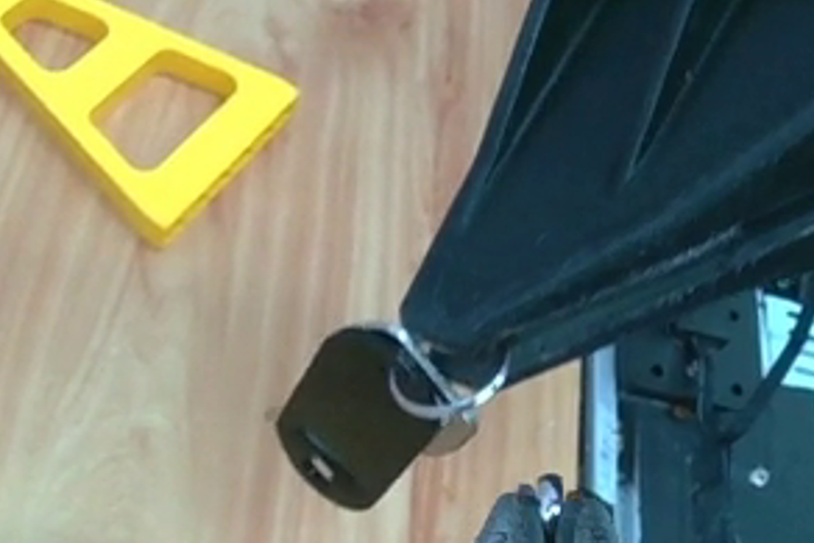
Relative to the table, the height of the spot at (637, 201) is 29.8 cm.
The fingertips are 28.7 cm off the table.
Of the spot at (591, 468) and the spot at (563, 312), the spot at (591, 468) is lower.
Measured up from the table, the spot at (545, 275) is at 28.7 cm.
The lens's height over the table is 41.5 cm.
